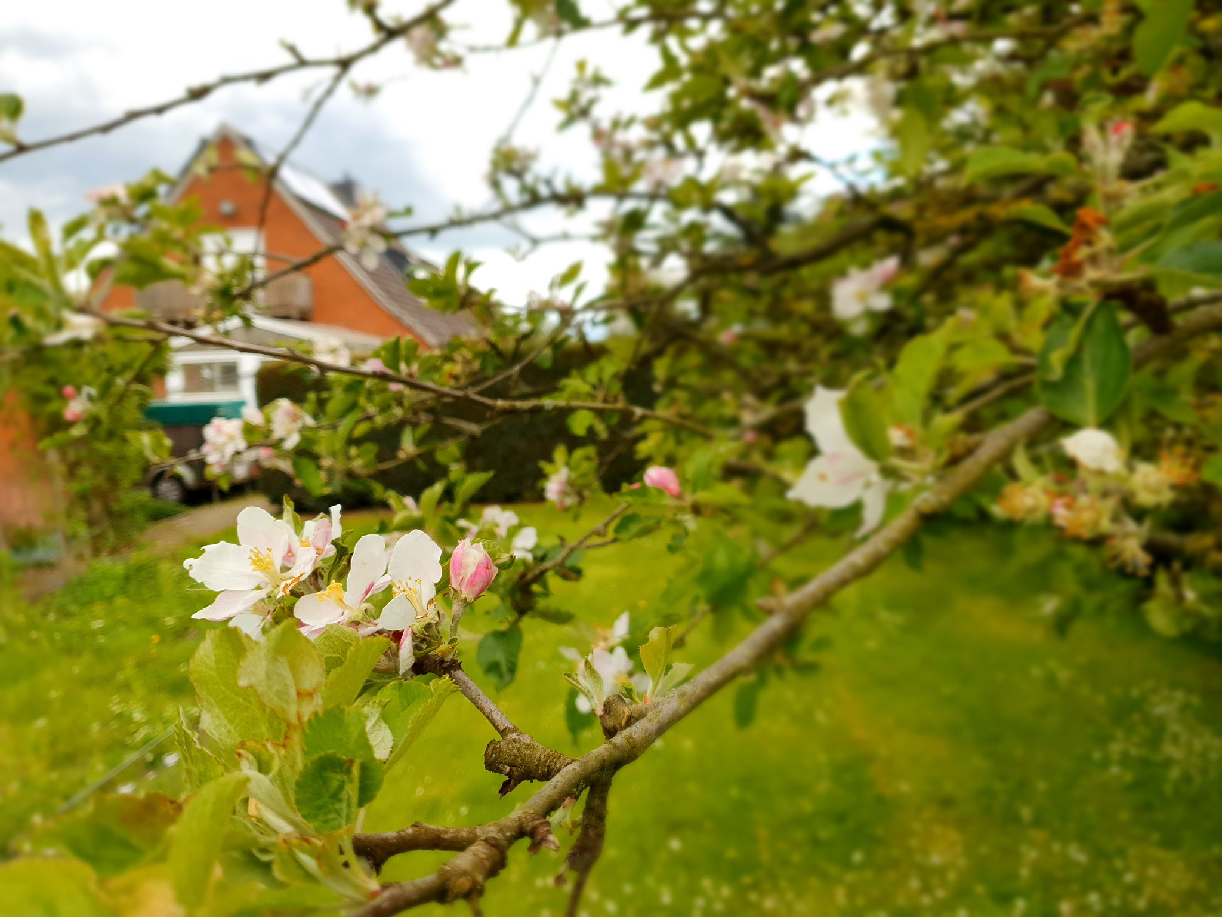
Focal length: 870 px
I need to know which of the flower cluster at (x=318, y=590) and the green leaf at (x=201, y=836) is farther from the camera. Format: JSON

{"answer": "flower cluster"}

